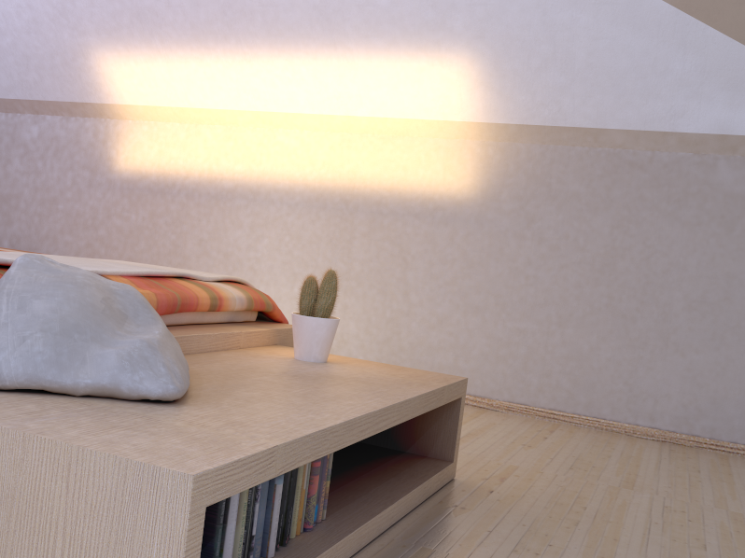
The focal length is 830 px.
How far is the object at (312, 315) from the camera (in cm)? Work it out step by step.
Edge pixels: (326, 271), (326, 362)
True span ≈ 26.7 cm
Span in the image = 362 − 271 = 91 px
Depth = focal length × true span / span in the image = 830 × 26.7 / 91 = 243.5 cm
